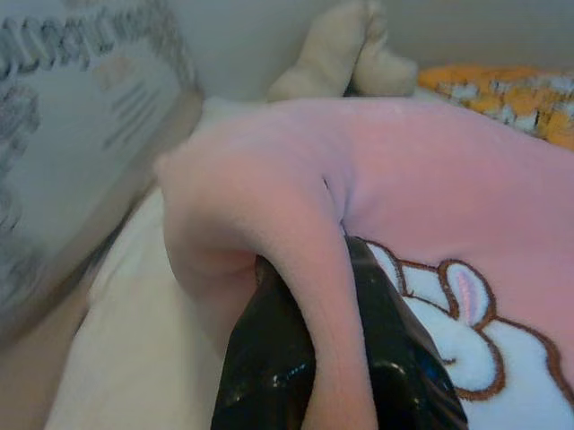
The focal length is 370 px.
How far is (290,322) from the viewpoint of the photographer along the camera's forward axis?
0.197 ft

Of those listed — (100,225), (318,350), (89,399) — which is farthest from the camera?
(100,225)

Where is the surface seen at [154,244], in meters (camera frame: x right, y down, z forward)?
(-0.188, 0.036, 0.514)

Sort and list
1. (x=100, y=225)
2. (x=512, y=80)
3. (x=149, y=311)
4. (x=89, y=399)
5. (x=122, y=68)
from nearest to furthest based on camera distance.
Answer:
1. (x=89, y=399)
2. (x=149, y=311)
3. (x=100, y=225)
4. (x=122, y=68)
5. (x=512, y=80)

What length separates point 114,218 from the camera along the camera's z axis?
55.1 cm

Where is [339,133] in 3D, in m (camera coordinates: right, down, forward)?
(0.017, -0.029, 0.127)

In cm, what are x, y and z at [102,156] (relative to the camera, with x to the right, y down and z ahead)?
(-28.3, -9.5, 55.7)

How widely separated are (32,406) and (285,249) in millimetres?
371

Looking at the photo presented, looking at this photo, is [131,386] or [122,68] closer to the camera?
[131,386]

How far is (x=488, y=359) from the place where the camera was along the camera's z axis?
89mm

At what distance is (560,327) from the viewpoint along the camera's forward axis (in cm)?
10.3

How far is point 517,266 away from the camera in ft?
0.367

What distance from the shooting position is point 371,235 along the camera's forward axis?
116 mm

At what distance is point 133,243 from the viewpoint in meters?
0.521

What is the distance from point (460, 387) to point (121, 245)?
51.3 cm

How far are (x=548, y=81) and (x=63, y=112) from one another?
1.315 m

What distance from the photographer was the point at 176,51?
104.1 cm

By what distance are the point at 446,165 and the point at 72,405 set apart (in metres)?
0.363

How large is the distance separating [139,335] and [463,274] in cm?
36.2

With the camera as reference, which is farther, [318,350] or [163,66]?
[163,66]

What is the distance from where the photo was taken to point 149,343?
14.75 inches

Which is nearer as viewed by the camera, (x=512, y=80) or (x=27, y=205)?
(x=27, y=205)

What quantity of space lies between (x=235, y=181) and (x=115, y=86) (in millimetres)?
674
